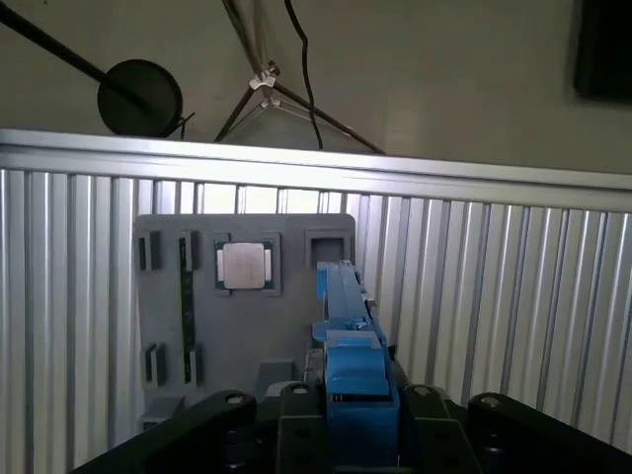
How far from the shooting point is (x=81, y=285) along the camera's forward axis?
370 millimetres

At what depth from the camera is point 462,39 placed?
3.862 ft

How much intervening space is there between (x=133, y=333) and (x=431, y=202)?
0.316 metres

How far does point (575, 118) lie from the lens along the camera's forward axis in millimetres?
1201

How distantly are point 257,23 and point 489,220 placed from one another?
1027mm

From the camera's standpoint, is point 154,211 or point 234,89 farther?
point 234,89

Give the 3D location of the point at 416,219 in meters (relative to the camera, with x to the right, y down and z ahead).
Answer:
(0.100, -0.023, 0.389)

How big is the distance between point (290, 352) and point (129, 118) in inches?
37.71

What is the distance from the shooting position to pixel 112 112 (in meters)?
1.067

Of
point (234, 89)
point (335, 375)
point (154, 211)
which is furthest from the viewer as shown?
point (234, 89)

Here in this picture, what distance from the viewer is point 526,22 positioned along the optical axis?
46.66 inches

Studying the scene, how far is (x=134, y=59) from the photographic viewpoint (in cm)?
107.9

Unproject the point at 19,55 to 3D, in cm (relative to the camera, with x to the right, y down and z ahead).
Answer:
(-84.2, -53.1, 110.0)

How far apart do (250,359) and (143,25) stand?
3.715ft

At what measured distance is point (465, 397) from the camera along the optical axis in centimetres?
40.0

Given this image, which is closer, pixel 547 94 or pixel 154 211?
pixel 154 211

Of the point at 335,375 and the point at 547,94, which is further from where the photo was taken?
the point at 547,94

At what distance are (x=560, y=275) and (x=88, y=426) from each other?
0.494 m

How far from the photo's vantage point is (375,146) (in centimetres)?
115.8

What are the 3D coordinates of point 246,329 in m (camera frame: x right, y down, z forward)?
(-0.066, 0.083, 0.374)

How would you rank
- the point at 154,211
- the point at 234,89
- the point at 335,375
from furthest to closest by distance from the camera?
the point at 234,89 → the point at 154,211 → the point at 335,375

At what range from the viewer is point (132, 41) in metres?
1.116

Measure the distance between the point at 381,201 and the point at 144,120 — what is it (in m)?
0.921
